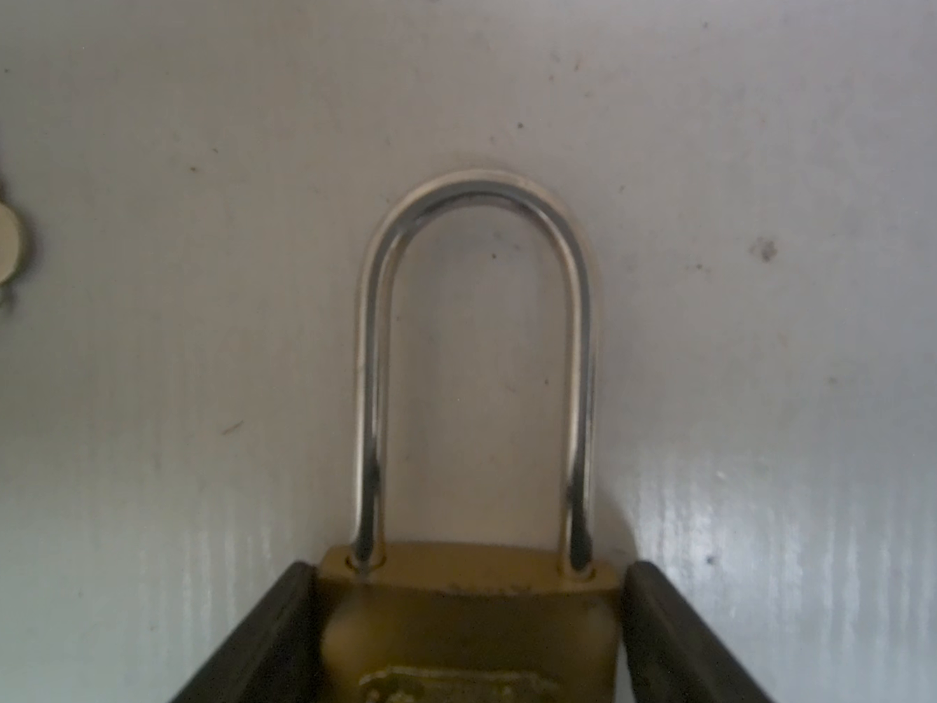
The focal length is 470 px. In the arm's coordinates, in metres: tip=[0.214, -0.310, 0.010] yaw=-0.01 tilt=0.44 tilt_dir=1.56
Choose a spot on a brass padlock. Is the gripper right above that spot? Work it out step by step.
Brass padlock: pixel (469, 638)
Going straight down, the gripper lands at: (470, 595)
Gap right in the image: about 0.000 m
Gap up in the image: about 0.000 m
Image right, in the arm's axes = (cos(yaw), sin(yaw)) = (cos(-0.01), sin(-0.01)) = (1.000, -0.010)
Image up, in the arm's axes = (-sin(yaw), cos(yaw)) = (0.010, 1.000)
Move = gap right * image right + gap up * image up = 0.000 * (1.000, -0.010) + 0.000 * (0.010, 1.000) = (0.000, 0.000) m
Goal = tip + move = (0.214, -0.310) + (0.000, 0.000) = (0.214, -0.310) m
Length of the move = sqrt(0.000^2 + 0.000^2) = 0.000 m
Lined up (within 0.02 m)? 0.000 < 0.02, so yes
